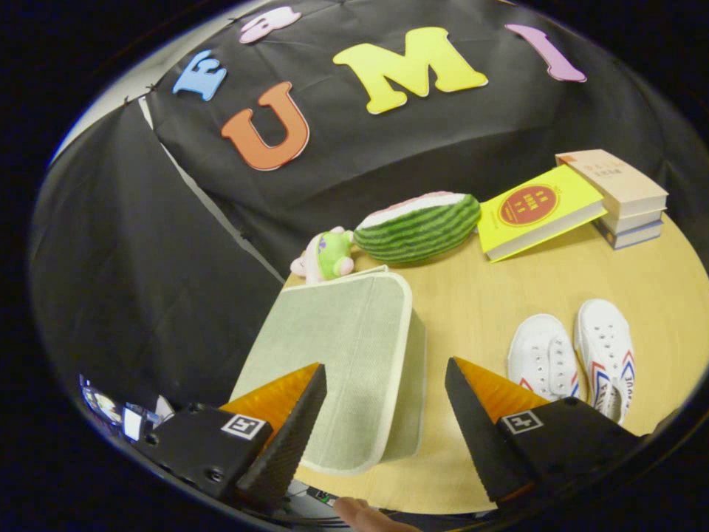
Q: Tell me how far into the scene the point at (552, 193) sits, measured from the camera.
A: 328 mm
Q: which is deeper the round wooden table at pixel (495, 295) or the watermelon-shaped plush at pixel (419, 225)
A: the watermelon-shaped plush
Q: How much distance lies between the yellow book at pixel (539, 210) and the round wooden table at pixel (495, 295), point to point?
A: 212 mm
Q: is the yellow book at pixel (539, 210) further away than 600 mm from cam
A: no
